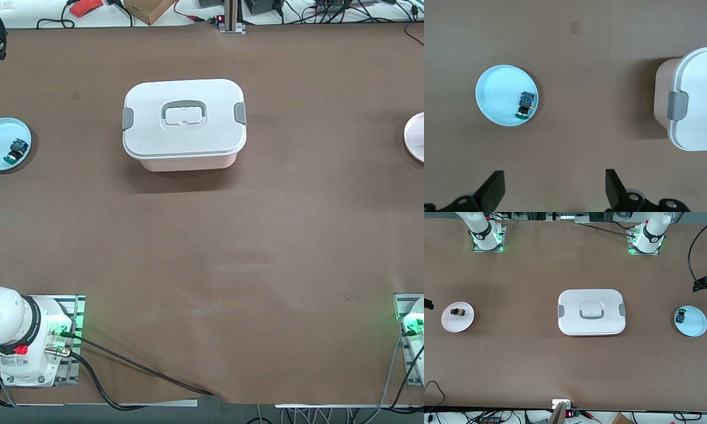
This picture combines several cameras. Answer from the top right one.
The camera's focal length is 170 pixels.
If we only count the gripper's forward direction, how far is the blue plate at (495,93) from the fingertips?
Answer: 35.9 cm
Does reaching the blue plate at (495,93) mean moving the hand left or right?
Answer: left
